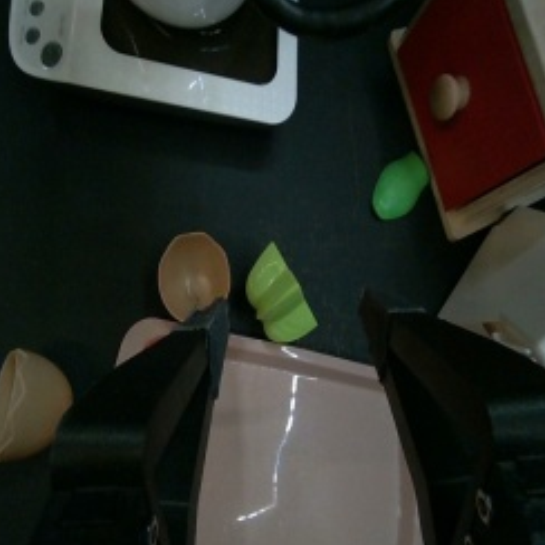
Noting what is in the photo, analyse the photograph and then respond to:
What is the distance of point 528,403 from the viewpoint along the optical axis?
0.071m

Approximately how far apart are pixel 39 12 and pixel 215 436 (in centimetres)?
23.7

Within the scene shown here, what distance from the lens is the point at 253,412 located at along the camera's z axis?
0.245 m

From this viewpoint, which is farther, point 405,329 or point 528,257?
point 528,257

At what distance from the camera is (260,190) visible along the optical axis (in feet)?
0.895

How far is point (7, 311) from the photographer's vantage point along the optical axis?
0.215 metres

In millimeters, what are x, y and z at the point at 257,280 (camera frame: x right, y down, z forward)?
(-9, 4, 229)

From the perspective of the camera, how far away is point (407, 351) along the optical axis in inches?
4.14

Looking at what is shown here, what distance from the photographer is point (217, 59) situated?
0.255 metres

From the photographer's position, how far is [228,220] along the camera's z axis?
10.32 inches

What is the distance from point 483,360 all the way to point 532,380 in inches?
0.41

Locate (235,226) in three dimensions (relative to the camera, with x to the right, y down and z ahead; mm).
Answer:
(-27, -26, 263)

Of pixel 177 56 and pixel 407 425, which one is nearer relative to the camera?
pixel 407 425

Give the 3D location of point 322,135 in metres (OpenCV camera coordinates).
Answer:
(0.043, -0.088, 0.296)

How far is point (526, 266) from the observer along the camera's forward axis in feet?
0.788

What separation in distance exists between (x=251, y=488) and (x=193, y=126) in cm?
20.0

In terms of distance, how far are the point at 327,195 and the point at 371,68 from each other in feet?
0.368

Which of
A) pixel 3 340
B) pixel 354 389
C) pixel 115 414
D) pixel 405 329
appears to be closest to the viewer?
pixel 115 414

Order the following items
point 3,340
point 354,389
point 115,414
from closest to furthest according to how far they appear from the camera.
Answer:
point 115,414, point 3,340, point 354,389

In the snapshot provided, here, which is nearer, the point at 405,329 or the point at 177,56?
the point at 405,329

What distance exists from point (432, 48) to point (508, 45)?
0.064 meters

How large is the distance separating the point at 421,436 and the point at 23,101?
0.916ft

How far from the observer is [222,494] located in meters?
0.231
